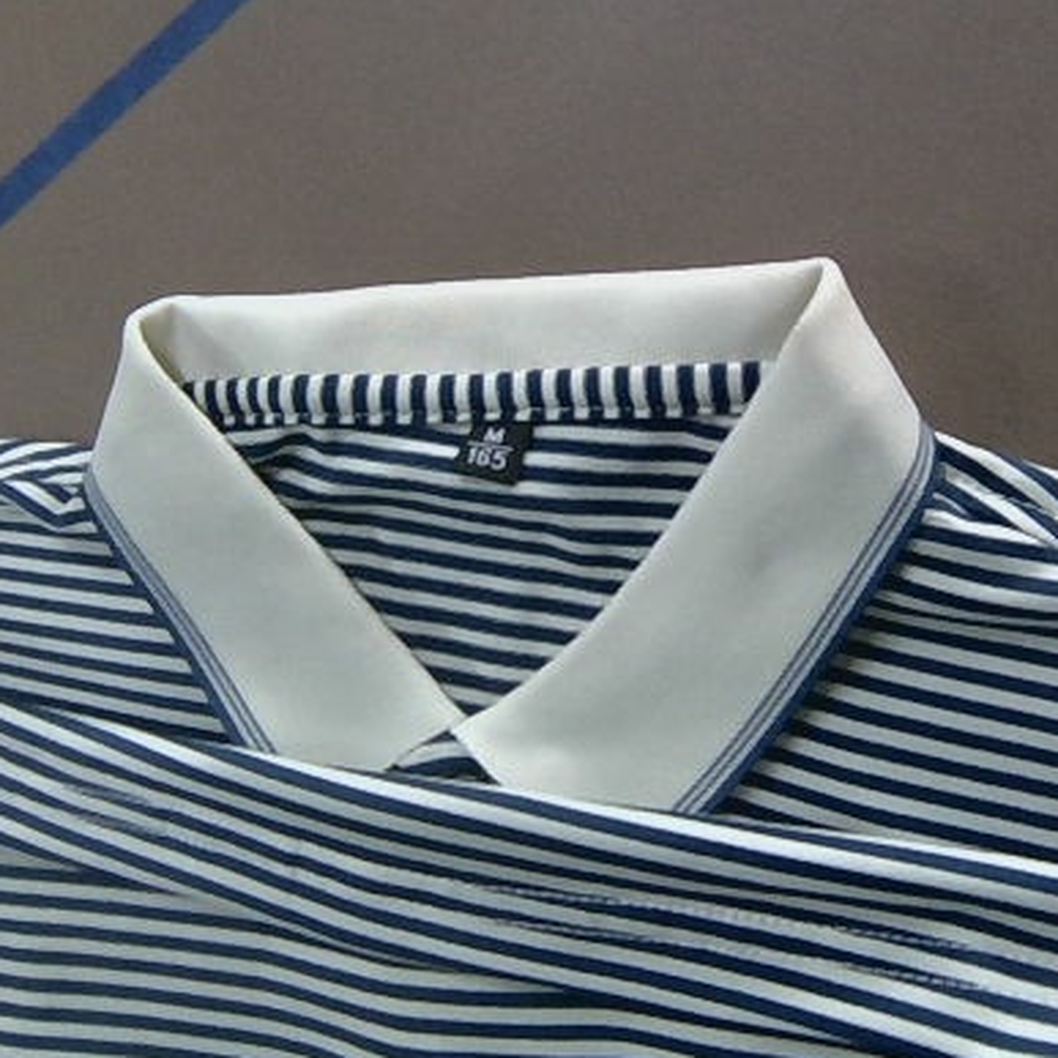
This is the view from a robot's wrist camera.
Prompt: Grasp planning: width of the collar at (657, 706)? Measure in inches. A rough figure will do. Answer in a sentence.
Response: The collar at (657, 706) is approximately 4 in in width.

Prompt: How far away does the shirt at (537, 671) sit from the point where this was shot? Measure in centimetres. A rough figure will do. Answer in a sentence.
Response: The shirt at (537, 671) sits 27 cm from the camera.

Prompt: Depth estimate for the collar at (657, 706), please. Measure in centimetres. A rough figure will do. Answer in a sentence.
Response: Seen from the camera, the collar at (657, 706) lies at a depth of 26 cm.

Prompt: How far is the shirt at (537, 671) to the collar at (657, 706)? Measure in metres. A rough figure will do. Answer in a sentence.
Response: In the real scene, the shirt at (537, 671) and the collar at (657, 706) are separated by 0.03 m, point to point.

